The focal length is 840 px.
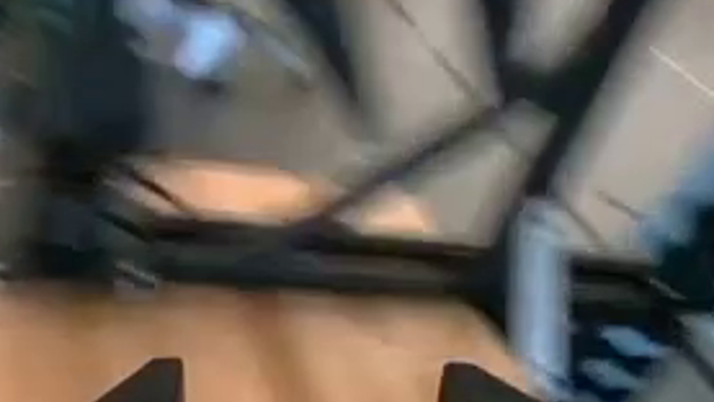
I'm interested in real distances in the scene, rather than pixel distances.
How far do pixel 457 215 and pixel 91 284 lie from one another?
1.093 feet

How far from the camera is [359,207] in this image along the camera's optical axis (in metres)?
0.658

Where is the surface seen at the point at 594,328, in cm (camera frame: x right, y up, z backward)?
(22.0, -12.3, -81.9)

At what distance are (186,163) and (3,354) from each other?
316 mm

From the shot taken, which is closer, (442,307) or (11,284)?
(11,284)

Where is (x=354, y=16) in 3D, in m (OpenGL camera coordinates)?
(-0.002, 0.066, -0.310)

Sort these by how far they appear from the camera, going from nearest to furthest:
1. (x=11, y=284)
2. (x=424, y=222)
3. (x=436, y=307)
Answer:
1. (x=11, y=284)
2. (x=436, y=307)
3. (x=424, y=222)

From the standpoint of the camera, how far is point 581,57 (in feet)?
2.107

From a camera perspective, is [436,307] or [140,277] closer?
[140,277]

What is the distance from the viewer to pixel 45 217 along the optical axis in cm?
58.1

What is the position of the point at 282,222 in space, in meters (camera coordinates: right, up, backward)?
(-0.061, -0.018, -0.661)

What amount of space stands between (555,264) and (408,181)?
5.83 inches

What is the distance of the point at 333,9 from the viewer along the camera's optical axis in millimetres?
304

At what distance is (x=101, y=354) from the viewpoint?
549 mm

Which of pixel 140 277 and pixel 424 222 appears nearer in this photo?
pixel 140 277

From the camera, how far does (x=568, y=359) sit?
0.830 m

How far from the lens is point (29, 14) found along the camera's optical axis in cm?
55.8

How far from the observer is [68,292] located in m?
0.590

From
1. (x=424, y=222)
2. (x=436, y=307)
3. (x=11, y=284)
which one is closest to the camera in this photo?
(x=11, y=284)

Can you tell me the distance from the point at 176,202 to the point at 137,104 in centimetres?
17.9

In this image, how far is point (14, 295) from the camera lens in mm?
566

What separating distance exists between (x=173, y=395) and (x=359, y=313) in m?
0.607

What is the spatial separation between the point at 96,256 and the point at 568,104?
1.218ft
